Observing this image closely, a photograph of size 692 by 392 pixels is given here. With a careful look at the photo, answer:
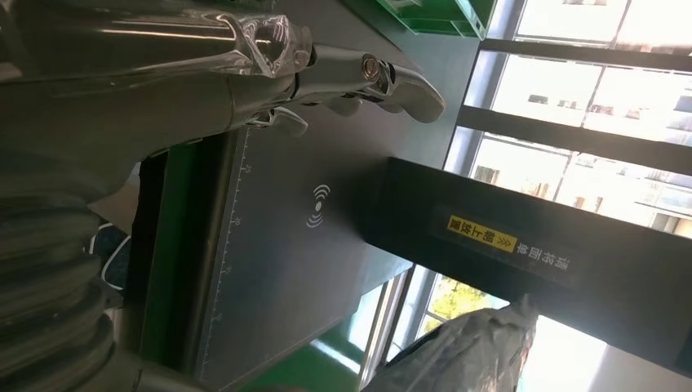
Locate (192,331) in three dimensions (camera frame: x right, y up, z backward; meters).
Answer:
(-0.137, -0.117, -0.308)

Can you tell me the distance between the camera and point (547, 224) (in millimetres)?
449

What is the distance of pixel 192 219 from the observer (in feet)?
0.979

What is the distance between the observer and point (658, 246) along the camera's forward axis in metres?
0.394

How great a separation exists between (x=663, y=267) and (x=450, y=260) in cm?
23.8

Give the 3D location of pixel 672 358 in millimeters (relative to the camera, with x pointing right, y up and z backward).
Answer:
(363, -177, -389)

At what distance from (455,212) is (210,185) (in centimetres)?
34.7

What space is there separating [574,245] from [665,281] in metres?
0.094

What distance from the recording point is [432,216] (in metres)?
0.522

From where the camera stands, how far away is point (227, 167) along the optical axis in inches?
11.30

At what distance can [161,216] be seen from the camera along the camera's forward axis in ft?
0.927

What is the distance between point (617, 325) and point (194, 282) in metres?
0.471

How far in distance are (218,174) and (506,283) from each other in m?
0.392

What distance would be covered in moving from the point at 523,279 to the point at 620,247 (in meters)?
0.114

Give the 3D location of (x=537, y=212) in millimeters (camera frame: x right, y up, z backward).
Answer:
(247, -17, -454)

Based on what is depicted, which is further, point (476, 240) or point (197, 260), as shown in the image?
point (476, 240)

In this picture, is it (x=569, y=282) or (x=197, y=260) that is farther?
(x=569, y=282)

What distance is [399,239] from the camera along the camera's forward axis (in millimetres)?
549

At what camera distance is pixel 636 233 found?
1.325ft

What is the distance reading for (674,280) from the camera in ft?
1.273
